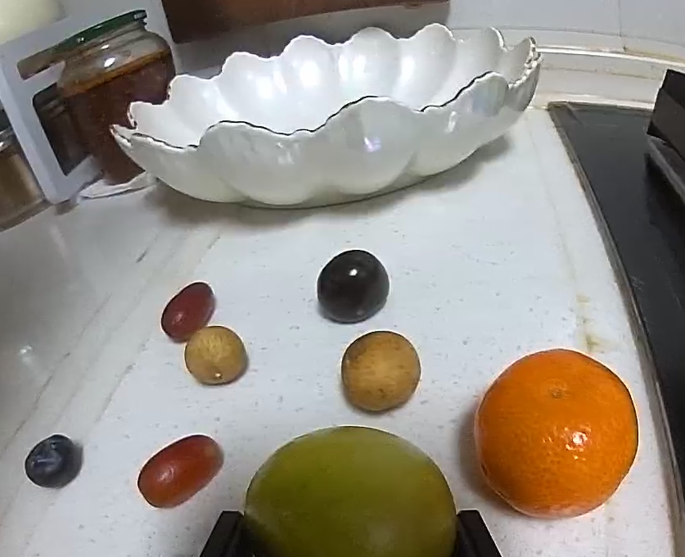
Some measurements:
Is the jar at 114,70 nearer the camera than the surface at 430,310 is?
(A) Yes
(B) No
(B)
Which of the green apple at 353,524 and the surface at 366,47 is at the greater distance from the camera?
(A) the green apple at 353,524
(B) the surface at 366,47
(B)
How far does the camera sit from the orange at 557,434?
(A) 0.11 meters
(B) 0.07 meters
(A)
I'd like to know the distance between the surface at 661,135 and the jar at 114,70.
(A) 0.65 meters
(B) 0.39 meters
(C) 0.24 meters
(B)
What's the camera depth reading for the empty white scalloped bowl at 335,119?
(A) 0.21 meters
(B) 0.45 meters
(A)
What depth does the camera see the surface at 99,415 at?
(A) 0.05 meters
(B) 0.09 meters
(C) 0.19 meters
(D) 0.02 meters
(C)
Tell me which of the surface at 661,135 and the surface at 91,414 sits nearer to the lens.
(A) the surface at 91,414
(B) the surface at 661,135
(A)
Straight-line distance, the dark plum at 353,287 to the orange at 557,434?
(A) 0.10 meters
(B) 0.18 meters
(C) 0.06 meters
(A)
